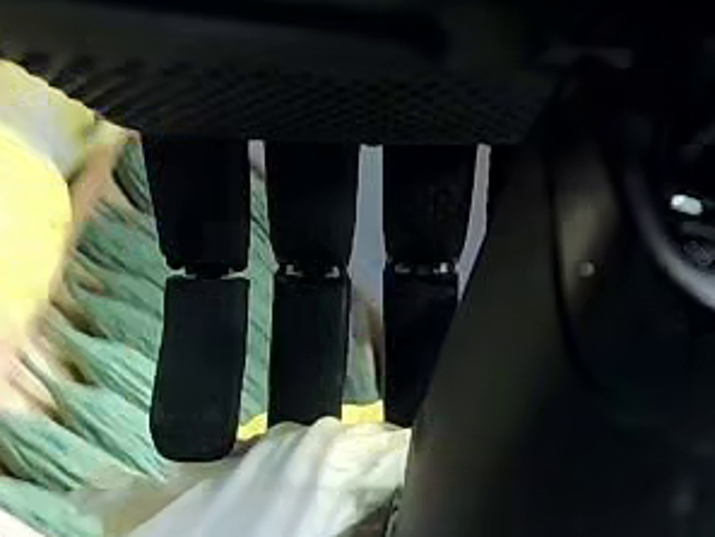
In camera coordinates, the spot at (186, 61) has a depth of 7.0 centimeters.
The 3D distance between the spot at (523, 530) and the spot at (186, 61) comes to 5.2 centimeters.
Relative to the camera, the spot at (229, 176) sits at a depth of 14.0 centimeters.
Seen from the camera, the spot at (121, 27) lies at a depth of 6.2 centimeters.
